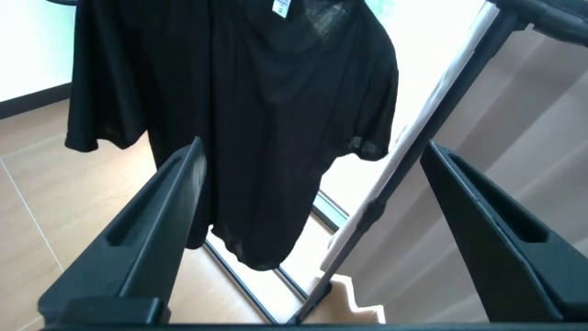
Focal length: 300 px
Could you estimate how far the point at column 34, row 249 is from the camera? (Unit: metres)
1.12 m
Which is closest to the camera between the point at column 105, row 191 and the point at column 63, row 65?
the point at column 105, row 191
How far from the camera would you say the point at column 247, row 255 is? (Unit: metres)
0.72 m
In terms of depth, which comes first from the camera: the point at column 19, row 103 or the point at column 261, row 280?
the point at column 261, row 280
